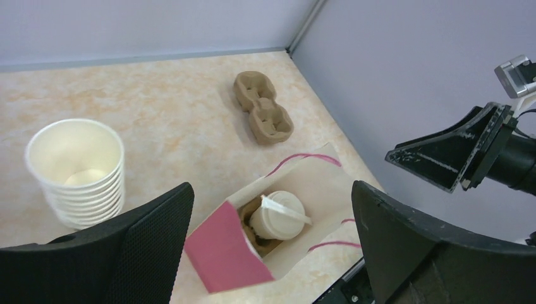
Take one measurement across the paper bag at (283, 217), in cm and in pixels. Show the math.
Actual size: about 31.5 cm
Edges: (199, 274), (347, 175)
Size in pixels = sqrt((347 - 199)^2 + (274 - 175)^2) = 178 px
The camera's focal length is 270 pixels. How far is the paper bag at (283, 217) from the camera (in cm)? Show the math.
Depth = focal length * actual size / size in pixels = 270 * 31.5 / 178 = 47.8 cm
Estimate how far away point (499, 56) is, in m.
0.610
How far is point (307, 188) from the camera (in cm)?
50.9
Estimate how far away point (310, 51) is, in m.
1.002
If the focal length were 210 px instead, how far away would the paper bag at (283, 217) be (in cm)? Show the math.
Depth = focal length * actual size / size in pixels = 210 * 31.5 / 178 = 37.2 cm
